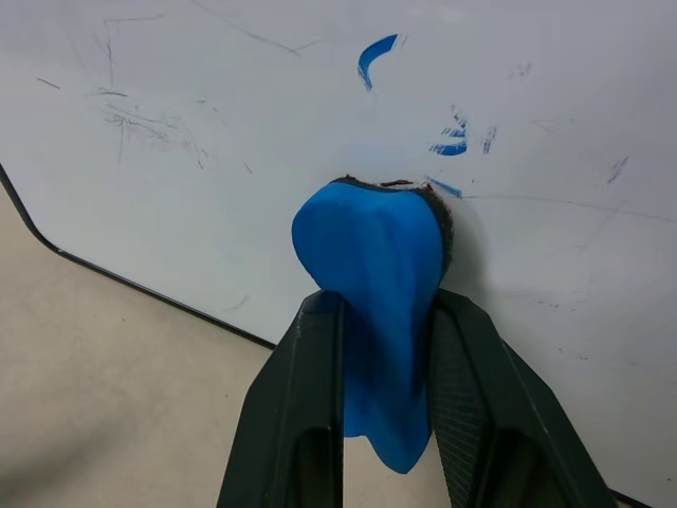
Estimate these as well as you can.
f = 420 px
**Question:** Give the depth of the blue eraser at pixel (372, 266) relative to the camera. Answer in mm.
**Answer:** 81 mm.

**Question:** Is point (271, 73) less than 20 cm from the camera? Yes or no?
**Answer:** Yes.

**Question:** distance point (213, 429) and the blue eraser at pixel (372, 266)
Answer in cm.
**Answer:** 12.1 cm.

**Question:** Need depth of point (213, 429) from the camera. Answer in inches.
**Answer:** 6.5 in.

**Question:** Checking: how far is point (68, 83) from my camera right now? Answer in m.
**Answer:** 0.115 m.

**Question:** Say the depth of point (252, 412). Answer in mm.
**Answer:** 64 mm.

